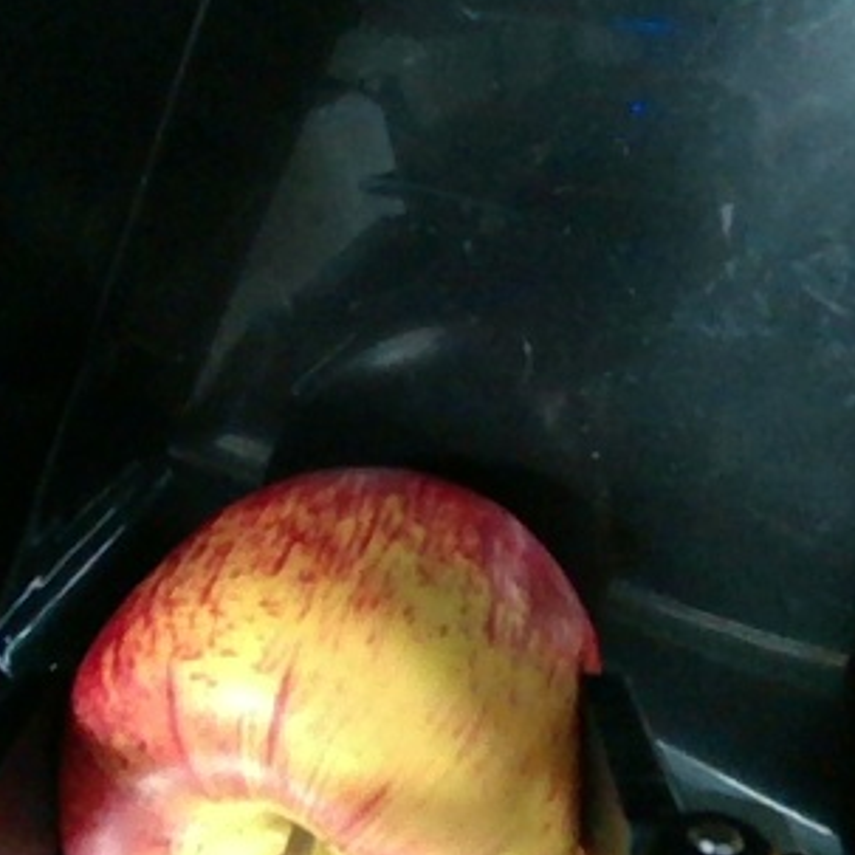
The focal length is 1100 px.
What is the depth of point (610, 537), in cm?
17.6
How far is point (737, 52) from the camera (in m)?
0.149
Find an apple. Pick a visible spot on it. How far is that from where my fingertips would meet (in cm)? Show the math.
Where the fingertips would meet: pixel (321, 753), depth ≈ 16.4 cm
Apple: pixel (320, 757), depth ≈ 12.6 cm
Forward = object depth - fingertip depth = 12.6 - 16.4 = -3.8 cm
Right of the fingertips ≈ 0.2 cm
Down from the fingertips ≈ -1.4 cm
Straight-line distance = √(forward² + right² + down²) = √((-3.8)² + 0.2² + (-1.4)²) = 4.1 cm
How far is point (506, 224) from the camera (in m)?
0.164
